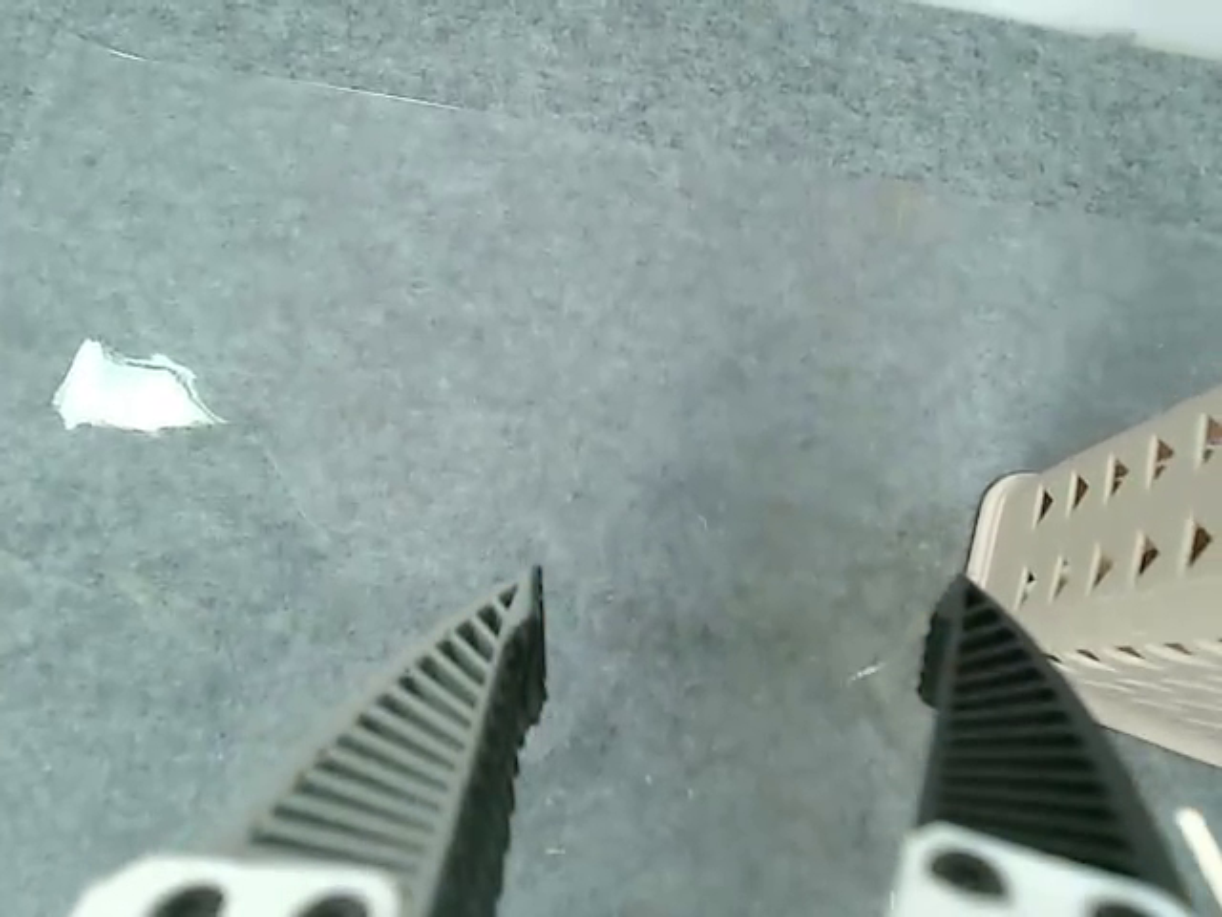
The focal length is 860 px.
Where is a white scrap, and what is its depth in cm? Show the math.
Location: (125, 388)
Opposite edges: (137, 430), (140, 357)
Apparent size = √((140 − 137)² + (430 − 357)²) = 73 px
True size ≈ 2.3 cm
Depth = focal length × true size / apparent size = 860 × 2.3 / 73 = 27.1 cm
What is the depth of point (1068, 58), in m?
0.362
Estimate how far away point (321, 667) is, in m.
0.250
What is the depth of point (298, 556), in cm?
25.9
